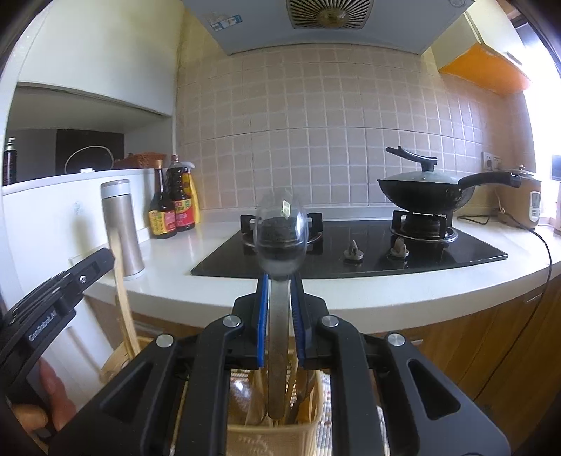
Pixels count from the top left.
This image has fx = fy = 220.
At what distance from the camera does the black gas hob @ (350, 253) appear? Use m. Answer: roughly 0.384 metres
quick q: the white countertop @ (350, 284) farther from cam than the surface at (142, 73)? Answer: nope
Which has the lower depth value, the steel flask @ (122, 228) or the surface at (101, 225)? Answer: the steel flask @ (122, 228)
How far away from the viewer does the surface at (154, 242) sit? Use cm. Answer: roughly 61.5 centimetres
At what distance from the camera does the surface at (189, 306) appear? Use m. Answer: roughly 0.292 metres
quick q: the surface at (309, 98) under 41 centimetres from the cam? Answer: nope
